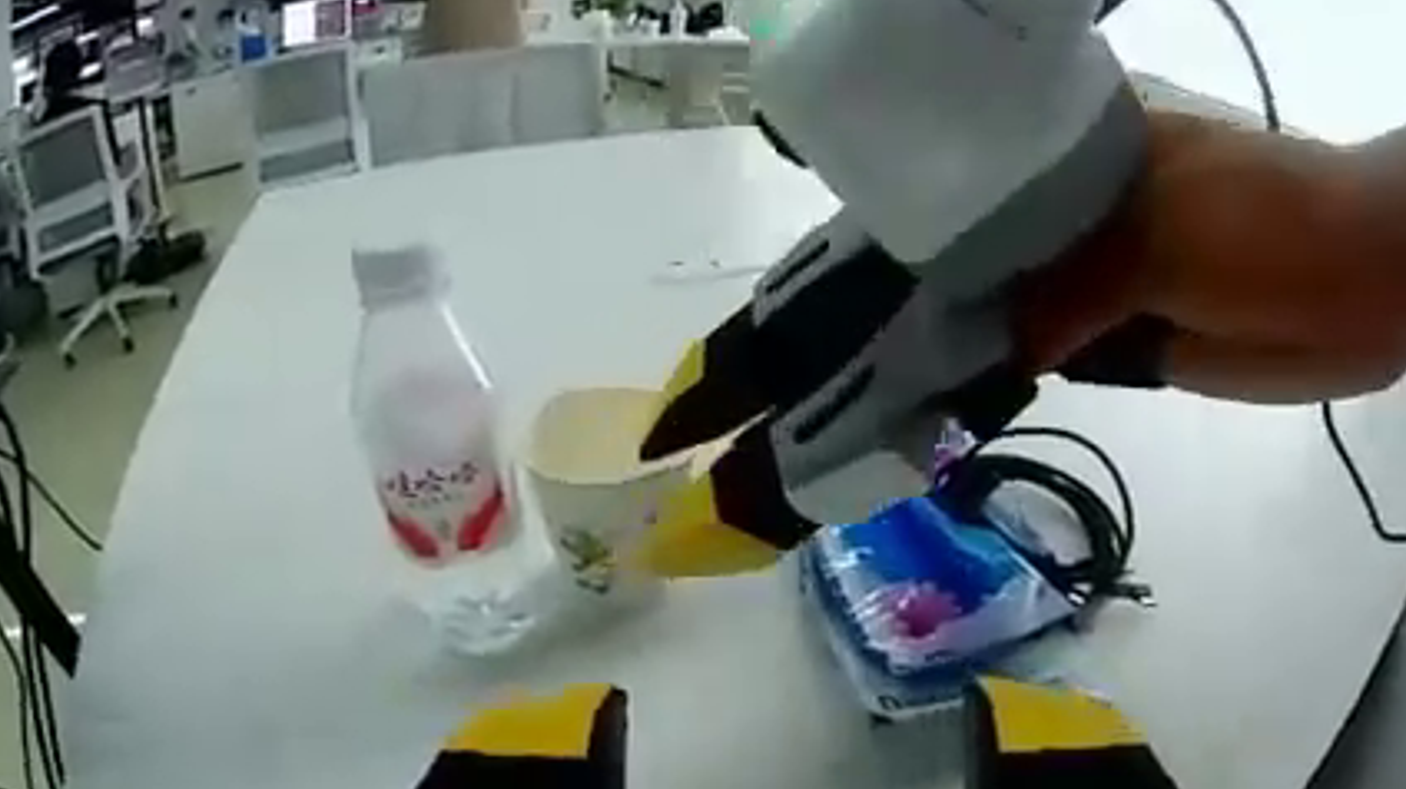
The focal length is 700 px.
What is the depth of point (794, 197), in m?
0.851
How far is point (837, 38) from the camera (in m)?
0.116
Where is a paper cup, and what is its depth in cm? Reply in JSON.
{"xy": [595, 492], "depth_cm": 25.2}
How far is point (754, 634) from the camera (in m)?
0.292
